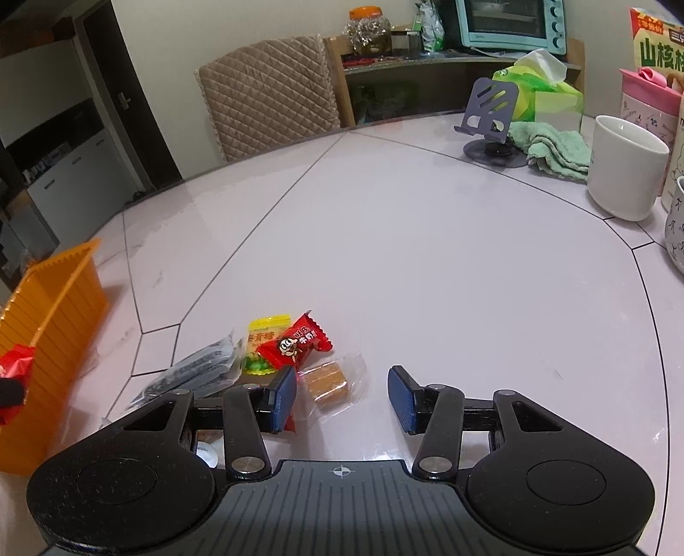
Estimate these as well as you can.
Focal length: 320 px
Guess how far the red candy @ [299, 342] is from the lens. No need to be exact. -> around 18 centimetres
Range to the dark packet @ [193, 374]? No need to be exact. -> around 17 centimetres
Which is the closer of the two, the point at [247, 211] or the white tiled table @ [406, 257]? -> the white tiled table @ [406, 257]
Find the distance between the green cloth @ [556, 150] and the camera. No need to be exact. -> around 26 centimetres
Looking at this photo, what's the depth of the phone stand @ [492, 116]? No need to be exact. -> around 28 centimetres
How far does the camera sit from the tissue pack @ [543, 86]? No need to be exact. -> around 30 centimetres
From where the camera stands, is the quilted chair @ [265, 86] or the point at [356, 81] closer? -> the quilted chair @ [265, 86]
